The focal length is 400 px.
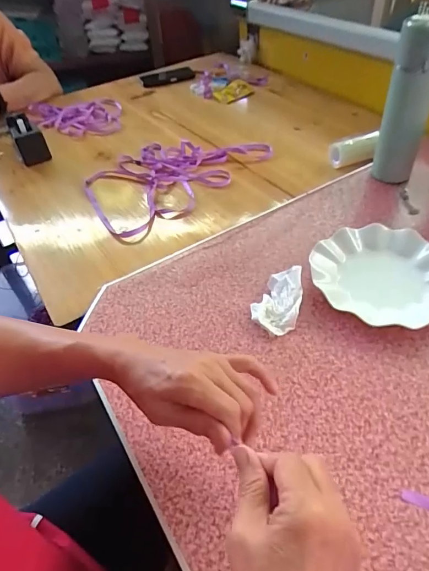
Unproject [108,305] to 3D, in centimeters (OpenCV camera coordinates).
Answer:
(-14.7, 2.7, 55.2)

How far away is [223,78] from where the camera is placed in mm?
1136

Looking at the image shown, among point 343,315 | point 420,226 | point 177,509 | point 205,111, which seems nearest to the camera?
point 177,509

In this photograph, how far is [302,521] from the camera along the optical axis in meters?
0.237

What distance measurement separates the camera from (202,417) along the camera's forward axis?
322mm

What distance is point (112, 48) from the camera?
224.0cm

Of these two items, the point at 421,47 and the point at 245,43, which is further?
the point at 245,43

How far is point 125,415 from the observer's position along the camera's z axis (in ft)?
1.418

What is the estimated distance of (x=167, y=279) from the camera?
0.581 m

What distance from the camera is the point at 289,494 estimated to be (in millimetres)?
252

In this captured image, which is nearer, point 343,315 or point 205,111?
point 343,315

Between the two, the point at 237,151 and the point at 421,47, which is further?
the point at 237,151

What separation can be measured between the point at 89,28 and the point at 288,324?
2.469 m

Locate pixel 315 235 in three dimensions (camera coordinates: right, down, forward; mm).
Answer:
(157, -77, 617)

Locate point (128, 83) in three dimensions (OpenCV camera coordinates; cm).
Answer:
(-26.5, -61.9, 122.2)

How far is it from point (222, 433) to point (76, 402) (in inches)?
39.71

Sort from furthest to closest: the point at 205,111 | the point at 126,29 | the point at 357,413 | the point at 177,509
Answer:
1. the point at 126,29
2. the point at 205,111
3. the point at 357,413
4. the point at 177,509

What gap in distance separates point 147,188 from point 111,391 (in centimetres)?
46.8

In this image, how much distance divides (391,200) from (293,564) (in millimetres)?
574

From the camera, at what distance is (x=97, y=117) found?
1.065 meters

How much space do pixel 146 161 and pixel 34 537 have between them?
28.85 inches

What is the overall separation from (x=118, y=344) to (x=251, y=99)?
96.6cm

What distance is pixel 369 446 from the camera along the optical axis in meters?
0.392
